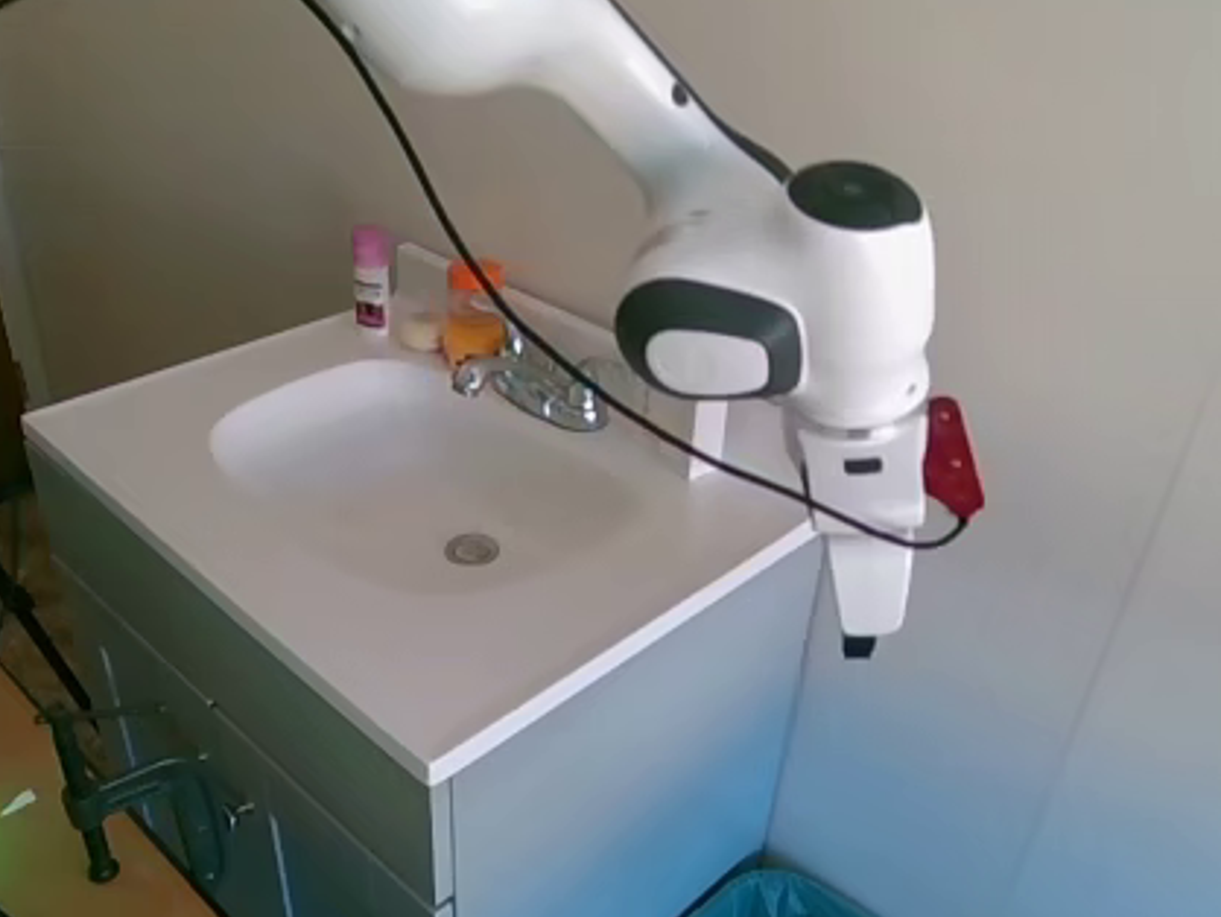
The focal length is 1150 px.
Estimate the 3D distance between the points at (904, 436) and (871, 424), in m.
0.021
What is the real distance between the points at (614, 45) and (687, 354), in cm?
17.7
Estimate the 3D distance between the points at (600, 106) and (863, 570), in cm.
30.6
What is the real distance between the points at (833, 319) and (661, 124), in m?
0.166
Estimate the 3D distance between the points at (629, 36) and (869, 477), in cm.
28.0
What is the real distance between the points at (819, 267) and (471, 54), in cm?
20.0
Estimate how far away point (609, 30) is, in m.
0.626
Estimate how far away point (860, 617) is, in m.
0.671
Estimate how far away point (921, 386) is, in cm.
64.3
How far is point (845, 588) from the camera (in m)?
0.659
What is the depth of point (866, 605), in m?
0.665
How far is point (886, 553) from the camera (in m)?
0.645
